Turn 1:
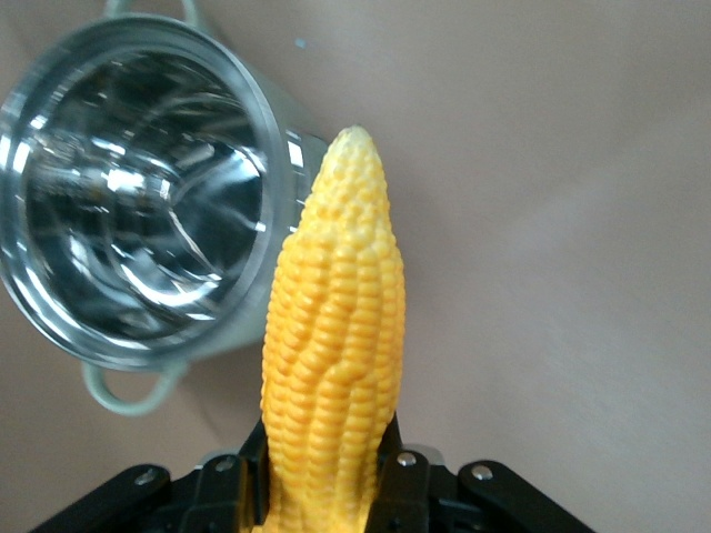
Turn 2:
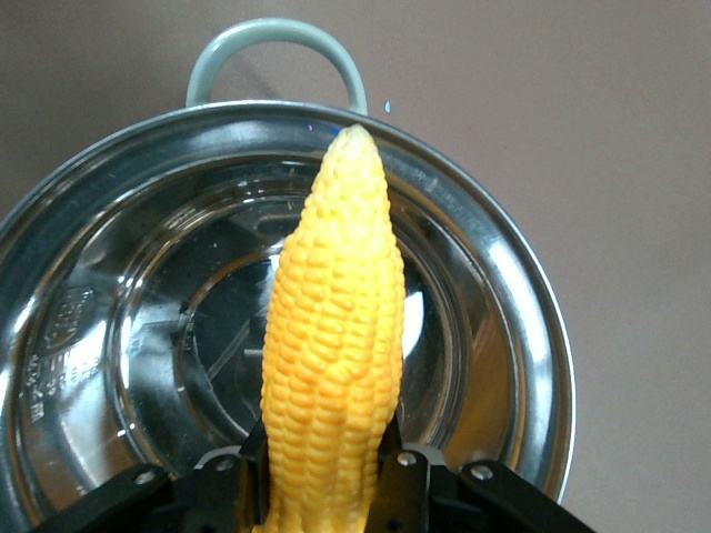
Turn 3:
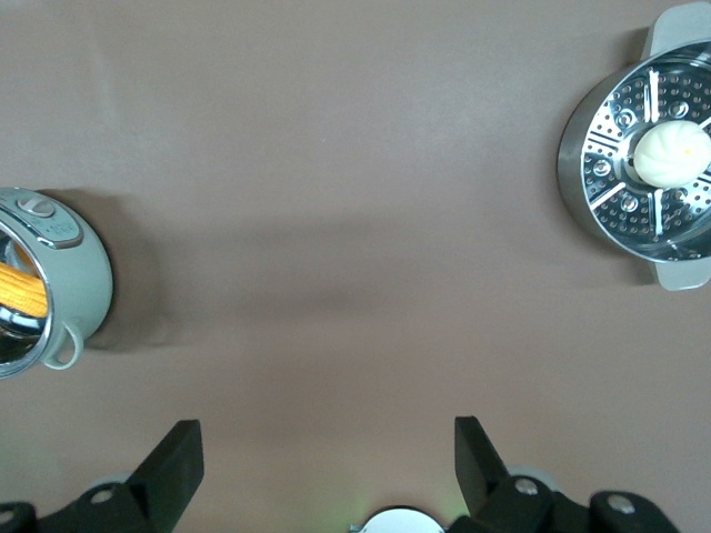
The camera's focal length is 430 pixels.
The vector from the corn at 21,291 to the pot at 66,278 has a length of 0.064 m.
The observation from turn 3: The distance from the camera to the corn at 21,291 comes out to 0.551 m.
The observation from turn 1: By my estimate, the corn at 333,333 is 0.116 m from the camera.
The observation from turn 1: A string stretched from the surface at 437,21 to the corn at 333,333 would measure 0.343 m.
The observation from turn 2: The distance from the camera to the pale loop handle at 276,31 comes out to 0.185 m.
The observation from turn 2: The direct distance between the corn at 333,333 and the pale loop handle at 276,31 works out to 0.141 m.
